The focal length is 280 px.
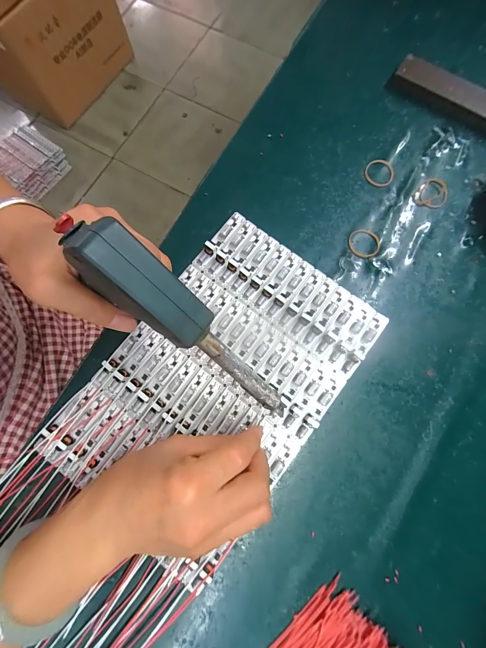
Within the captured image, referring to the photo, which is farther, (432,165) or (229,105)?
(229,105)

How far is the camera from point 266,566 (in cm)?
23.7

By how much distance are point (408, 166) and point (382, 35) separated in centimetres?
16.7

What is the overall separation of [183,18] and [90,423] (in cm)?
189.9

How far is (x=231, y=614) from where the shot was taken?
233mm

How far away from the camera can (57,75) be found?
1167 millimetres

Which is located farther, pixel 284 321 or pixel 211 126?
pixel 211 126

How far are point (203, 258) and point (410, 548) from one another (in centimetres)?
32.2

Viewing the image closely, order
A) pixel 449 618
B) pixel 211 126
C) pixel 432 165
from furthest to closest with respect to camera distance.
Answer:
pixel 211 126 → pixel 432 165 → pixel 449 618

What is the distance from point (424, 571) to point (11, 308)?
501 mm

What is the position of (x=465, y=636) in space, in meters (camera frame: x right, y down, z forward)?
(0.181, 0.256, 0.228)

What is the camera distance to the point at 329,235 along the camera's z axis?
0.970 ft

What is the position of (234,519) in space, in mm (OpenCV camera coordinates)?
(-5, 128, 182)

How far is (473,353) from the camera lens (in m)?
0.269

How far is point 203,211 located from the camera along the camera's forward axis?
11.94 inches

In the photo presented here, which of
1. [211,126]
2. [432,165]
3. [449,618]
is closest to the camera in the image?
[449,618]

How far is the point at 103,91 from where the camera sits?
1226 mm

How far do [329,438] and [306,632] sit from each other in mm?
151

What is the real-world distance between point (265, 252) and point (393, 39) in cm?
31.3

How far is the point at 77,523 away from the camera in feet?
0.606

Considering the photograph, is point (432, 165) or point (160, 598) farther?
point (432, 165)

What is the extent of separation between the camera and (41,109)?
1.236 metres

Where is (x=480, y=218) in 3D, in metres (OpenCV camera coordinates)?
(0.254, -0.113, 0.299)
